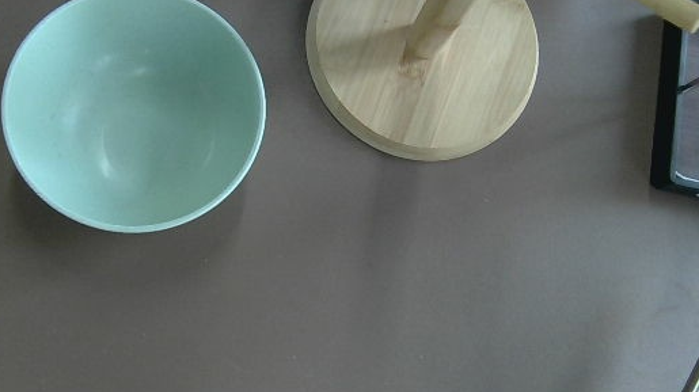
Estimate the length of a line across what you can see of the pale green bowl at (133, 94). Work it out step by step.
Actual span ≈ 13.4 cm
Opposite edges: (2, 109), (265, 109)
Span in pixels = 265 - 2 = 263 px
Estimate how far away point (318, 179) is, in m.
0.387
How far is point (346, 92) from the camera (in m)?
0.386
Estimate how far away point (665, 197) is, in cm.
40.6
